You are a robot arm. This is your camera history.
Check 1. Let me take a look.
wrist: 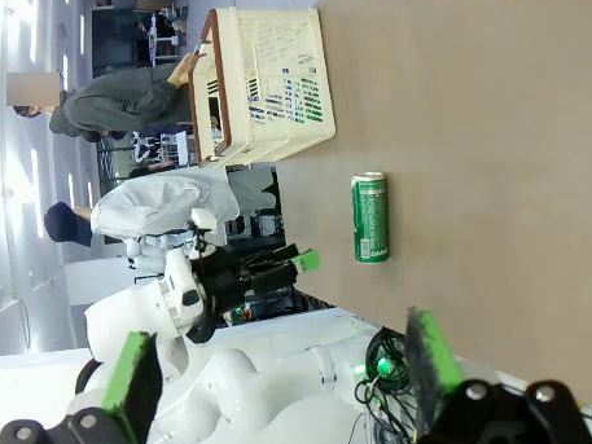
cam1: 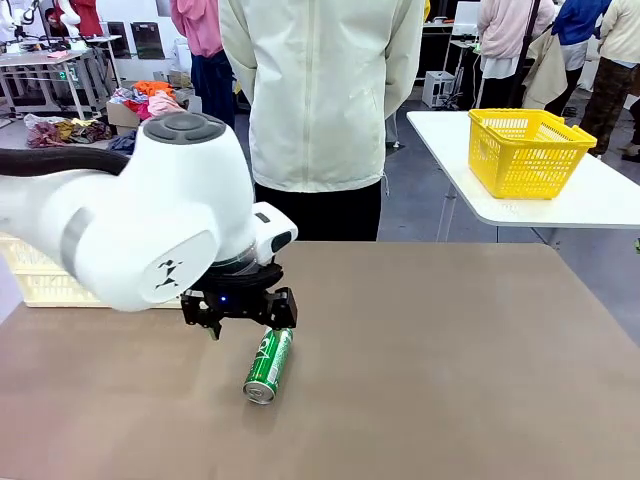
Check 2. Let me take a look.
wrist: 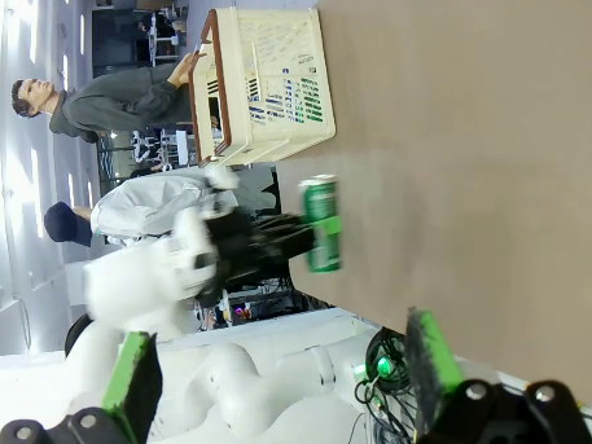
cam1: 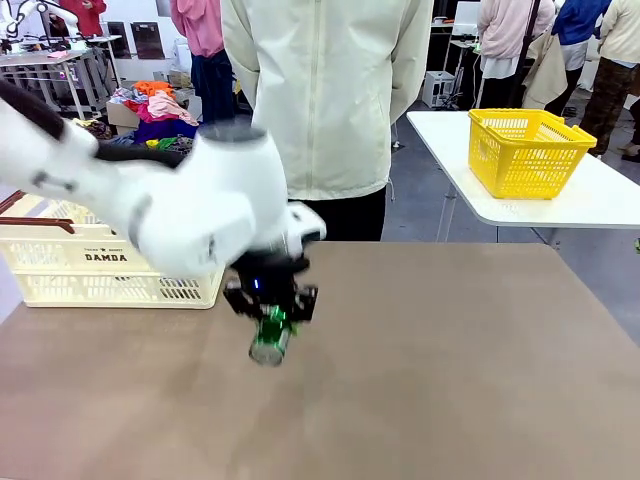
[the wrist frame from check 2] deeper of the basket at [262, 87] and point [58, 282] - Point [58, 282]
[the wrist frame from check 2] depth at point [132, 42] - 539.8 cm
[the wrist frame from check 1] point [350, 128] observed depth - 77.5 cm
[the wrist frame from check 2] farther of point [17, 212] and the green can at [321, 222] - Point [17, 212]
